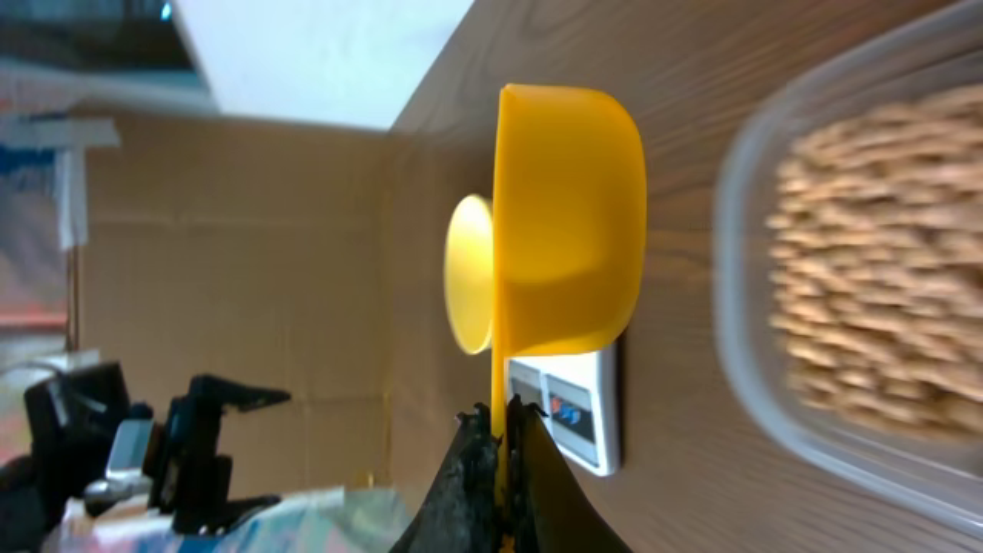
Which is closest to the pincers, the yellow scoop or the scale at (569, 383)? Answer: It's the yellow scoop.
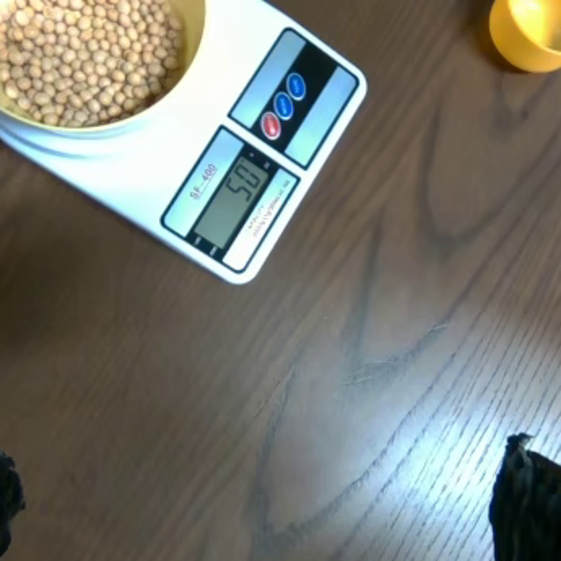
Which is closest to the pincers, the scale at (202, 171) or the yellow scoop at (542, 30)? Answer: It's the scale.
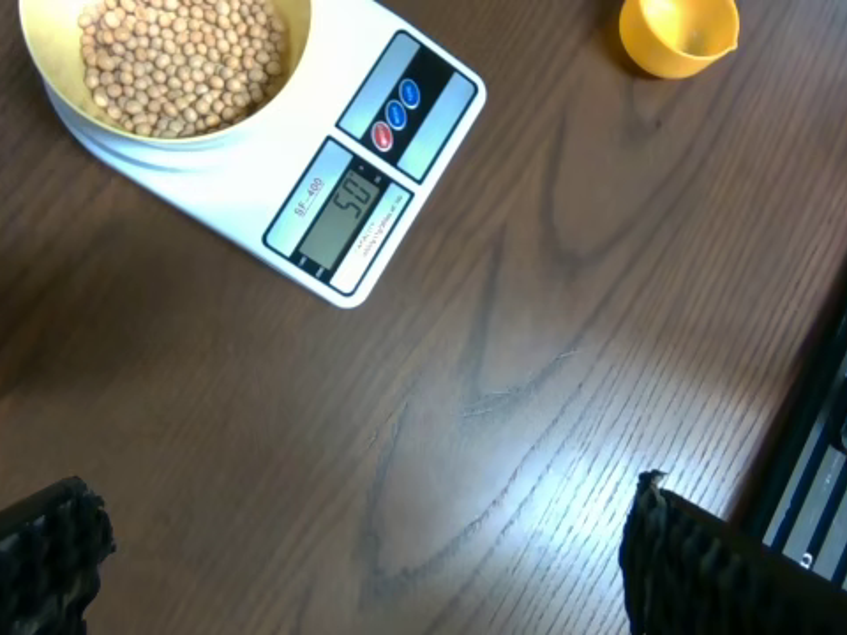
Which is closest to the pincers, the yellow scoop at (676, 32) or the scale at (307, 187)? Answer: It's the scale.
